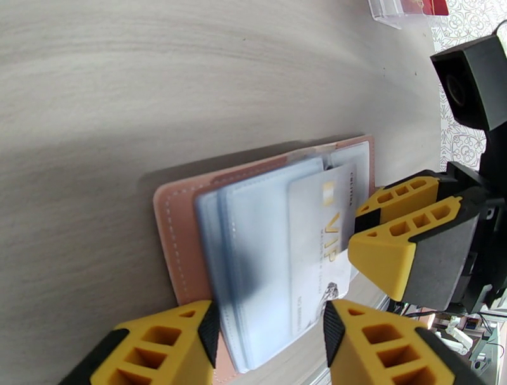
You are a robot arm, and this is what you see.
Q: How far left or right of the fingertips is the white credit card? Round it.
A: 3 centimeters right
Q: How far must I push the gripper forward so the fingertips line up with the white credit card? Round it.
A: 5 centimeters
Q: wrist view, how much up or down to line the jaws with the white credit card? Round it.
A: 2 centimeters up
